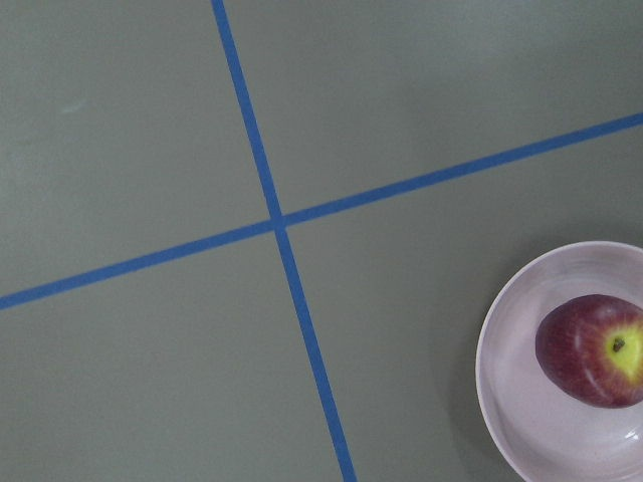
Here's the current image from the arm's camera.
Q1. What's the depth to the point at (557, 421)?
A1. approx. 0.365 m

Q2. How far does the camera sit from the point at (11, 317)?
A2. approx. 0.374 m

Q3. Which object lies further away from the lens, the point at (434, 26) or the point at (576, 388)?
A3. the point at (434, 26)

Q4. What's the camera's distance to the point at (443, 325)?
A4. approx. 0.377 m

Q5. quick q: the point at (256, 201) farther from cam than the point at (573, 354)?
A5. yes

